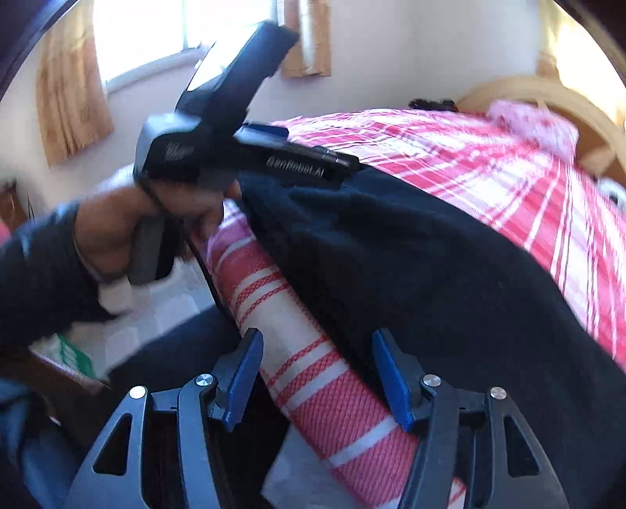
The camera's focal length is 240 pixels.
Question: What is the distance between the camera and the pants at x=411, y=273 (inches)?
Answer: around 5.4 in

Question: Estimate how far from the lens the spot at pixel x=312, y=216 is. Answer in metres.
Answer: around 0.177 m

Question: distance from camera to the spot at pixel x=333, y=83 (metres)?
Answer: around 1.186 m

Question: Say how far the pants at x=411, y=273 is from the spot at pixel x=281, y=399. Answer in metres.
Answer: around 0.106 m

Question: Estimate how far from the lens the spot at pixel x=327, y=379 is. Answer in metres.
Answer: around 0.115 m

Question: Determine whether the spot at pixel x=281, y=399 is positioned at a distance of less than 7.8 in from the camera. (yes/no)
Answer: yes

